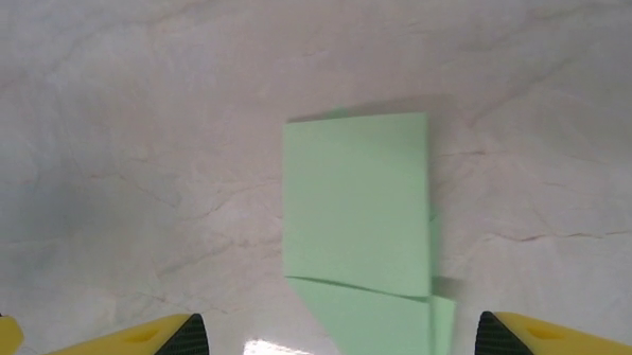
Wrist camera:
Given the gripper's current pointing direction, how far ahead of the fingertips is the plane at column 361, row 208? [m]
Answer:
0.153
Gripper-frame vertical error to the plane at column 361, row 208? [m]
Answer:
down: 0.057
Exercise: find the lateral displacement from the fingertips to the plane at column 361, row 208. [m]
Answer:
right: 0.014
